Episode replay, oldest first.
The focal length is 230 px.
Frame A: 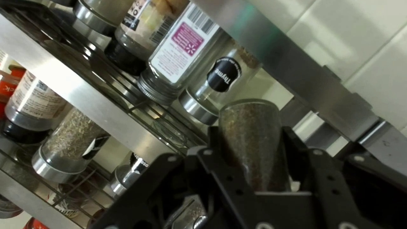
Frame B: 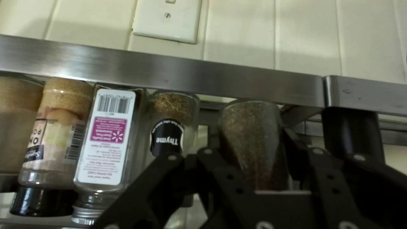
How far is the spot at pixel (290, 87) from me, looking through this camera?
6.5 in.

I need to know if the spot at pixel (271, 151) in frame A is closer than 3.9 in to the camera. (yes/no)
No.

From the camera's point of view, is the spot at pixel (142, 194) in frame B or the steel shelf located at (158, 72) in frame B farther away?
The steel shelf located at (158, 72) in frame B.

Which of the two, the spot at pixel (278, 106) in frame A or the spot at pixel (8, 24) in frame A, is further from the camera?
The spot at pixel (278, 106) in frame A.

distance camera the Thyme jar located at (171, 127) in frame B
7.0 in.

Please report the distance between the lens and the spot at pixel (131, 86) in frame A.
10.4 in.

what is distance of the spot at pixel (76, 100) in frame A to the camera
7.6 in.

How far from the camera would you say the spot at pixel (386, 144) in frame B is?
9.9 in.

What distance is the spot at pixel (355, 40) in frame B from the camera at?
11.5 in.

